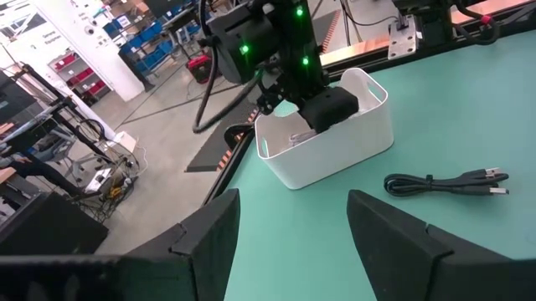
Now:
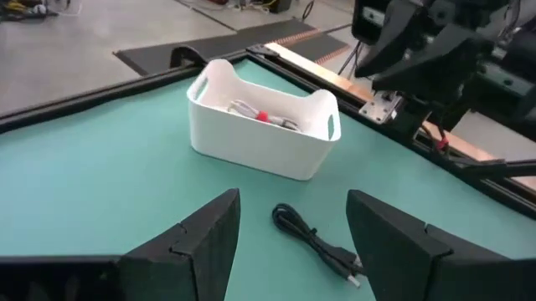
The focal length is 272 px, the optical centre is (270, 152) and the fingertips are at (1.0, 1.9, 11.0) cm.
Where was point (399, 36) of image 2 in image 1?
out of view
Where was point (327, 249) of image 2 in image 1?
[453, 183]
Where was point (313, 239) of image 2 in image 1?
[434, 184]
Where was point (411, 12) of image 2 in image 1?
out of view
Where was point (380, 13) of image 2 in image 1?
out of view
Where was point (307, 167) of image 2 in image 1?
[384, 135]
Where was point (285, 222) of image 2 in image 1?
[400, 189]
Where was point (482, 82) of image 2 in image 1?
out of view
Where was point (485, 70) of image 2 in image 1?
out of view
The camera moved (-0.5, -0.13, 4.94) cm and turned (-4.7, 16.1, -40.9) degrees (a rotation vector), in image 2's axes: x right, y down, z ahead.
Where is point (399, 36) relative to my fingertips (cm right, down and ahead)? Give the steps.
In image 1: out of view, so can't triangulate
Estimated depth ≈ 23.8 cm
Right of the camera ≈ 11.4 cm
Down from the camera ≈ -10.3 cm
From the fingertips = (right, down, depth) - fingertips = (11.4, -10.3, 23.8) - (1.0, 1.9, 11.0) = (10.4, -12.2, 12.8) cm
Between the fingers? no
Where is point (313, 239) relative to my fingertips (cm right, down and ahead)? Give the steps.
In image 1: (434, 184)
Lens distortion: small, but the parallax is too slight for a reliable depth
Estimated depth ≈ 29.6 cm
Right of the camera = (x - centre x) · depth / focal length = (313 - 270) · 29.6 / 272 = 4.7 cm
Down from the camera = (y - centre y) · depth / focal length = (239 - 152) · 29.6 / 272 = 9.5 cm
From the fingertips = (right, down, depth) - fingertips = (4.7, 9.5, 29.6) - (1.0, 1.9, 11.0) = (3.7, 7.6, 18.6) cm
Between the fingers? no
